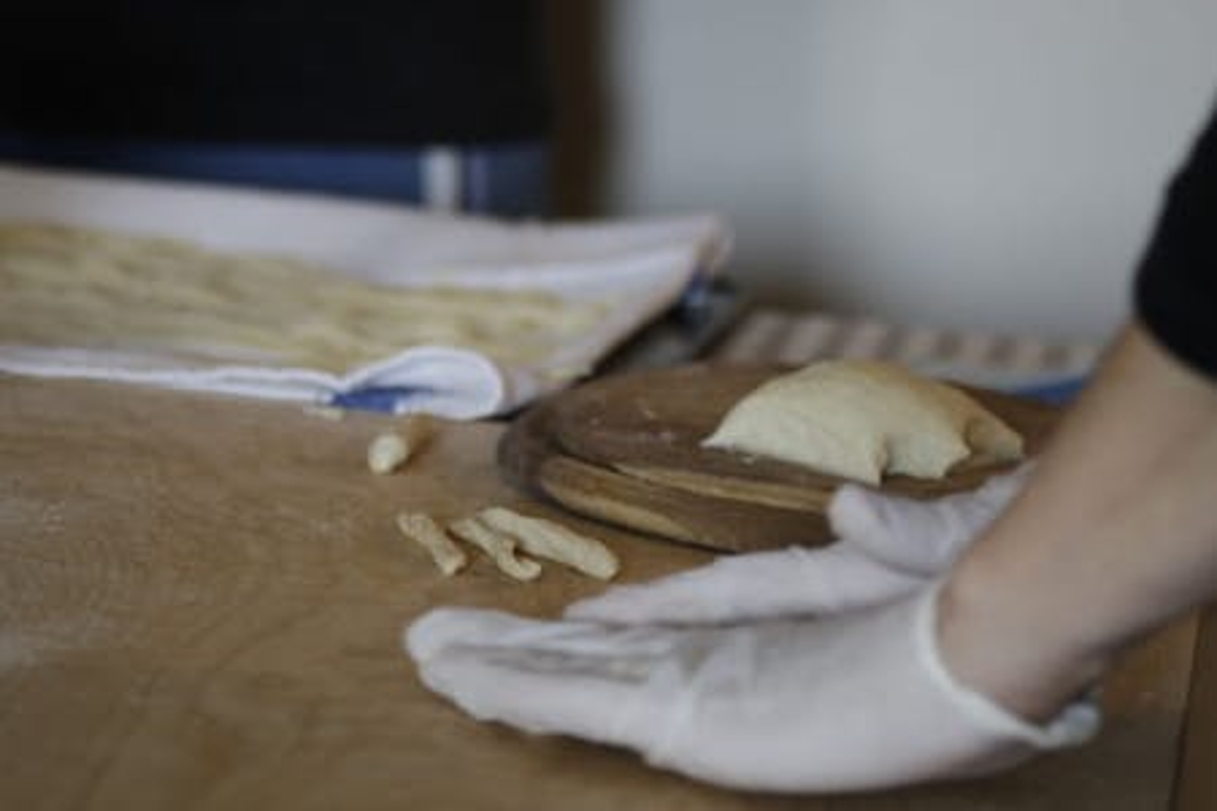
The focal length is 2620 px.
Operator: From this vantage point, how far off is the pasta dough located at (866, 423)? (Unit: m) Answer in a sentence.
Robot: The pasta dough located at (866, 423) lies at roughly 1.010 metres from the camera.
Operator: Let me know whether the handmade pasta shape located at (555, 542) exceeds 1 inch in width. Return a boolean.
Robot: False
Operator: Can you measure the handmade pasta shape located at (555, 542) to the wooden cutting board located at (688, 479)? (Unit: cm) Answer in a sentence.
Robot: Between the handmade pasta shape located at (555, 542) and the wooden cutting board located at (688, 479), the distance is 6.2 centimetres.
